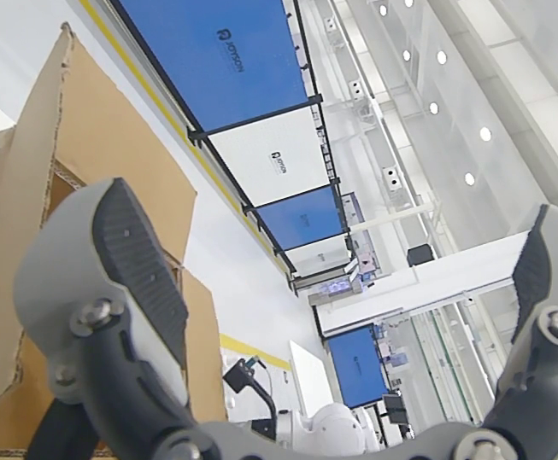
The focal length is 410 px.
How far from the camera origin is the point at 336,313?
19.493 feet

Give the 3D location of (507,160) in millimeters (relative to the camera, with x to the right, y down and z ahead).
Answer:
(3206, -971, 5327)

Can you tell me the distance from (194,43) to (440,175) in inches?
193.85

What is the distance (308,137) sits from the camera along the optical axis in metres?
3.578

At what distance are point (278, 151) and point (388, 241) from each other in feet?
10.318

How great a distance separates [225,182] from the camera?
3.858 m

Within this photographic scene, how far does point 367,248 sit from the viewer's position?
6.196m

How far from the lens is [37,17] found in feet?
5.812

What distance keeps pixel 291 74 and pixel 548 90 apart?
3683mm

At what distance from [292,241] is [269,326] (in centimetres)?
130.5

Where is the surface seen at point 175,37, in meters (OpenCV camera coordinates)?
(-0.669, -1.239, 2.590)

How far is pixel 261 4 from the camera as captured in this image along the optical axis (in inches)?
97.74

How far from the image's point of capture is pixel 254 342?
355.1cm

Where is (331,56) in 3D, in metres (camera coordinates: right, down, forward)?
(0.887, -2.954, 6.652)

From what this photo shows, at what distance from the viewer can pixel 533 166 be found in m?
4.911

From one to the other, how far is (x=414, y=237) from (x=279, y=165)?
3.267 meters

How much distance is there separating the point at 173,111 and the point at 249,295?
1.711m

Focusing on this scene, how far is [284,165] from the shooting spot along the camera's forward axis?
151.49 inches
